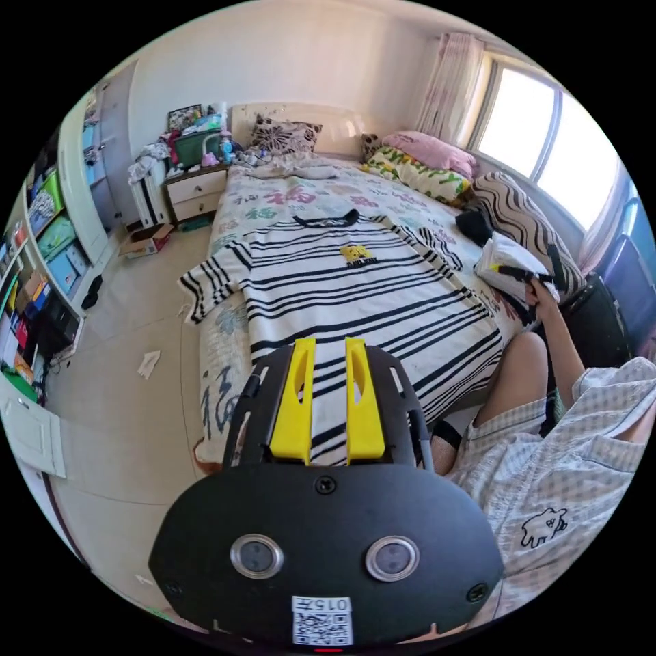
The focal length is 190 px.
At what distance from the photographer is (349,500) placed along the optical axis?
4.1 cm

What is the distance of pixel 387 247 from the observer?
476 millimetres

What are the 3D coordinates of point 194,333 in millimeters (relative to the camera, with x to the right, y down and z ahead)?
(-654, -2, 774)

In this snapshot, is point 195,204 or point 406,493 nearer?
point 406,493

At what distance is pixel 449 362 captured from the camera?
308 millimetres

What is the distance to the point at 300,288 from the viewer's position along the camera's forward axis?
343 mm

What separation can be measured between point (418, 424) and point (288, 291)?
30.9 centimetres

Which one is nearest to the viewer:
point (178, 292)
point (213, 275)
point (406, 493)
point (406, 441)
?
point (406, 493)

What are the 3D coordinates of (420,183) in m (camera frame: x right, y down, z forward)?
(0.656, -1.111, 1.058)

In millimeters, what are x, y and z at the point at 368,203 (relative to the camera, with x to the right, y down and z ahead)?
(156, -553, 691)

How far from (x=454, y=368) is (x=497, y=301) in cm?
36.4

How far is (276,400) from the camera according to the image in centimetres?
7.8

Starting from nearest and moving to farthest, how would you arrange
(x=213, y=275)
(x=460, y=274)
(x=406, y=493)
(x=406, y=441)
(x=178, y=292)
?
(x=406, y=493)
(x=406, y=441)
(x=213, y=275)
(x=460, y=274)
(x=178, y=292)

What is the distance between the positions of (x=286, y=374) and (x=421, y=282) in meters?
0.43

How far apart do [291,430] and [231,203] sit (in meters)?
0.88

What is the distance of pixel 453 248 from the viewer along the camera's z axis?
58.2cm

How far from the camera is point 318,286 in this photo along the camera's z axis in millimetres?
358

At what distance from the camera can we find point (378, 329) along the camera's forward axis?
12.53 inches

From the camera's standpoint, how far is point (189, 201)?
3.392 feet

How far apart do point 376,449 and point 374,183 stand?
1350 millimetres

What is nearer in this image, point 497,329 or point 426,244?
point 497,329

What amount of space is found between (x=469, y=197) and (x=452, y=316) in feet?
4.55
